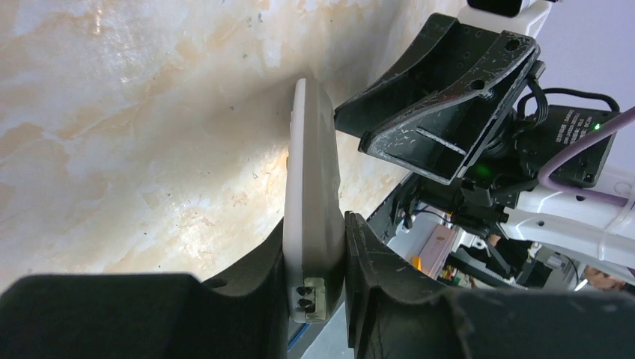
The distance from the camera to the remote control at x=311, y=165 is 12.8 centimeters.
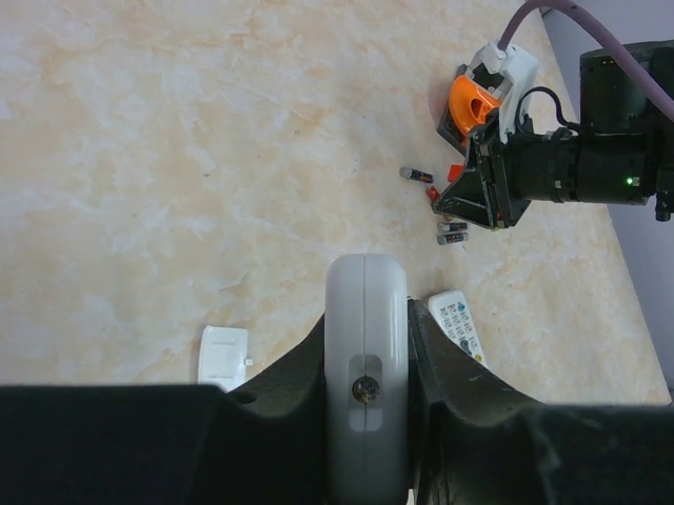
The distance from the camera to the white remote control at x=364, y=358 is 8.8 centimeters.
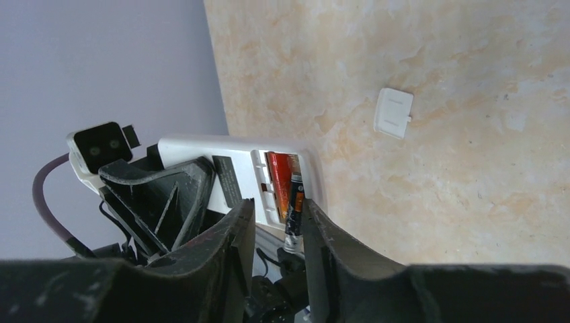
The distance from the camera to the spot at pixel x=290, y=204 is 15.5 centimeters.
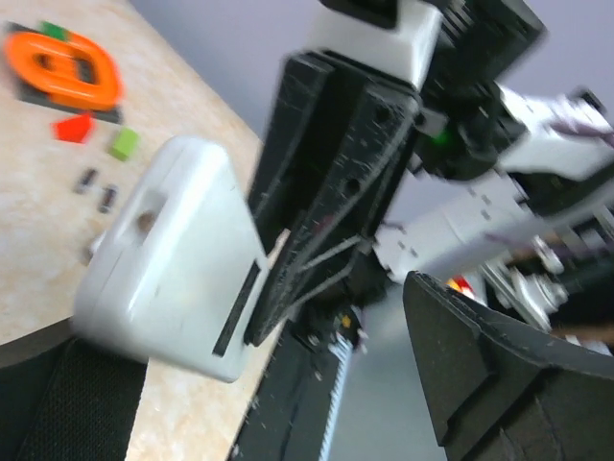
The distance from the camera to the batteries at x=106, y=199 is 49.2 centimeters.
